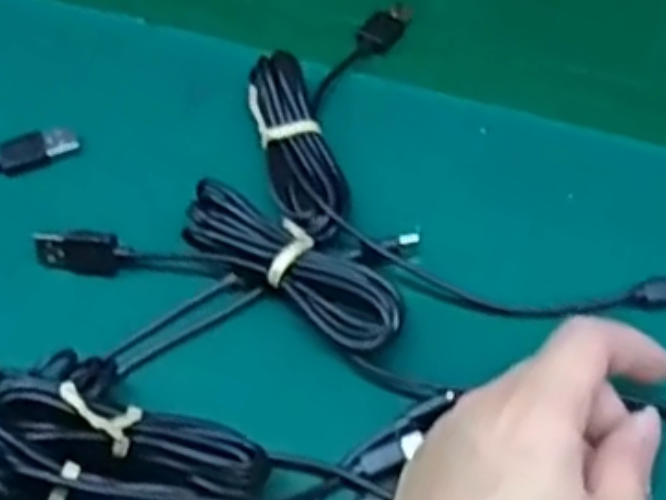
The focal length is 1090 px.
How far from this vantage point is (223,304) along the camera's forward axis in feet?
1.309

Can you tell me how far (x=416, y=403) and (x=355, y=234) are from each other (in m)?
0.072

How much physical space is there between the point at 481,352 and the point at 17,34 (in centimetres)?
26.9

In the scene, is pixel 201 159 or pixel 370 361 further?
pixel 201 159

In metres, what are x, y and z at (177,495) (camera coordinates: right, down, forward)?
(-0.047, 0.075, 0.341)

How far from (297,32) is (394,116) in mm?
150

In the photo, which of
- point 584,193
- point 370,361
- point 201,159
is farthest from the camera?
point 201,159

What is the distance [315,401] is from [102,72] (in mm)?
205

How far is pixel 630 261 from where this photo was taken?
406 millimetres

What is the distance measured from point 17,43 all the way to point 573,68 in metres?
0.260

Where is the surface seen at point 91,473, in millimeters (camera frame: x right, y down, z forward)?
(-72, 67, 337)

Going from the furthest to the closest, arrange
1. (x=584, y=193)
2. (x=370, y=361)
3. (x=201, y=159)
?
(x=201, y=159)
(x=584, y=193)
(x=370, y=361)

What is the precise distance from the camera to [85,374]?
369 millimetres

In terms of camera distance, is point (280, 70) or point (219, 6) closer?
point (280, 70)

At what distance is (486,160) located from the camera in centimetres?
43.5

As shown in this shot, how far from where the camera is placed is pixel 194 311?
0.398 m

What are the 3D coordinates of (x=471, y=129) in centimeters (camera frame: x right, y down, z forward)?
(5.7, -5.0, 44.3)

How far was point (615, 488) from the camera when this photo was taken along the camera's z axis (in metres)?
0.308

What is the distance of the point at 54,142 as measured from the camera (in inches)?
17.57

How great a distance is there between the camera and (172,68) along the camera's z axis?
1.601 ft

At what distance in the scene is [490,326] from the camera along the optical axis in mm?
385

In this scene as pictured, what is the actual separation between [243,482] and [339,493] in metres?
0.034
